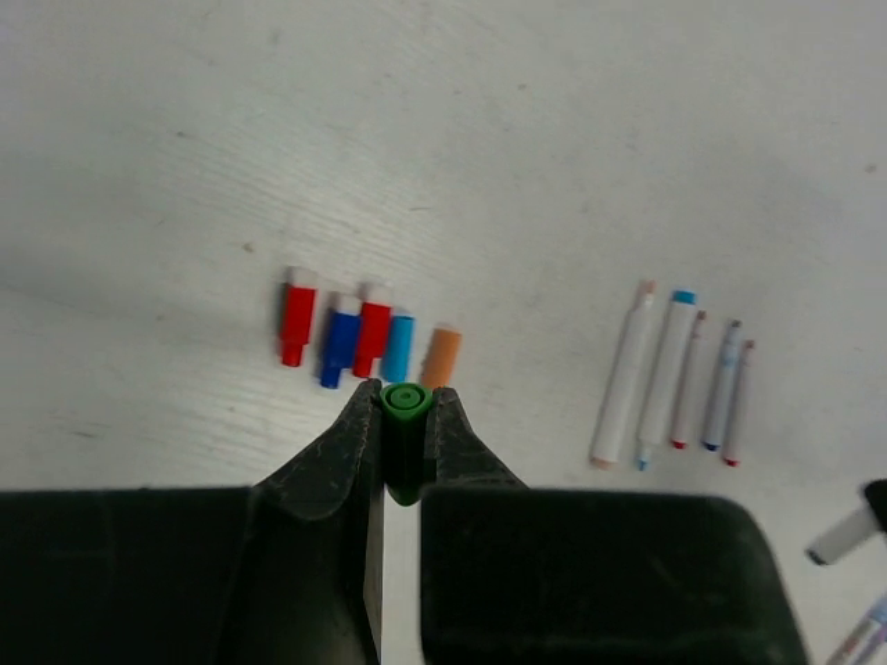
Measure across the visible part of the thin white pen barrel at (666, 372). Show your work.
Physical size ≈ 8.8 cm
Endpoints: (650, 445), (683, 302)
Size in pixels = √((683 − 650)² + (445 − 302)²) = 147 px
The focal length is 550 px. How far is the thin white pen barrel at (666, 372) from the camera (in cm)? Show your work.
Depth = focal length × physical size ÷ size in pixels = 550 × 8.8 ÷ 147 = 32.9 cm
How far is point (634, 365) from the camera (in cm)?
30.9
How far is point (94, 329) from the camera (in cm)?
20.1
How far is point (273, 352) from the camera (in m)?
0.231
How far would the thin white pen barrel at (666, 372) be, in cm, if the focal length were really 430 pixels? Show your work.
Depth = focal length × physical size ÷ size in pixels = 430 × 8.8 ÷ 147 = 25.7 cm
